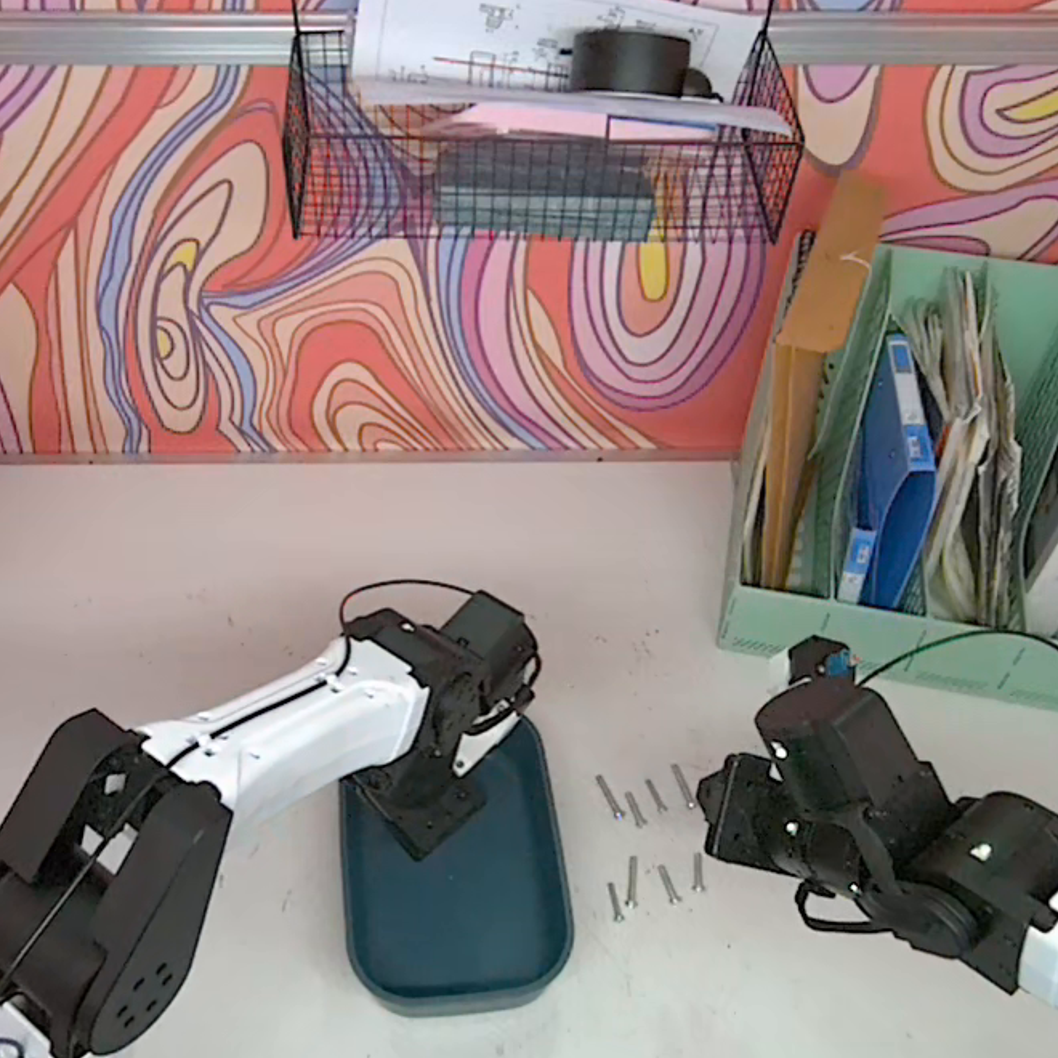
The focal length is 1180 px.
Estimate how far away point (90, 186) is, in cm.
103.0
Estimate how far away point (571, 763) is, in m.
0.998
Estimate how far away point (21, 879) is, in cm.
51.9
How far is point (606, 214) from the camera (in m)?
0.843
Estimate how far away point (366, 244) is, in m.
1.080
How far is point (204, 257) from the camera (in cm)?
109.1
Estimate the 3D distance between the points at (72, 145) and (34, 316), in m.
0.195
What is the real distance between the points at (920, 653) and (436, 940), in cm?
41.7
